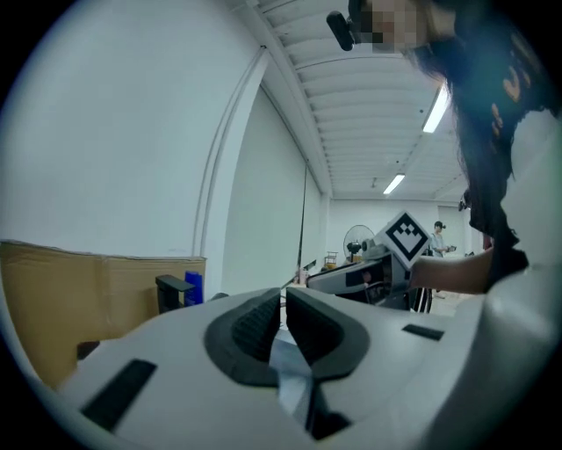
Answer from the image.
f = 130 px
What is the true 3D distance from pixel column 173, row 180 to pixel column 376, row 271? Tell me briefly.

Around 53.2 centimetres, point to point.

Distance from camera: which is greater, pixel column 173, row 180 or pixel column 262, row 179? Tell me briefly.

Pixel column 262, row 179 sits farther back.

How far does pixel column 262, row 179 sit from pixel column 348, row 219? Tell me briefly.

Close to 361.3 centimetres.

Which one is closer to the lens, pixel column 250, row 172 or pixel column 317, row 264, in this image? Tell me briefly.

Should be pixel column 250, row 172.

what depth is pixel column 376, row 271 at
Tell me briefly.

15.5 centimetres from the camera.

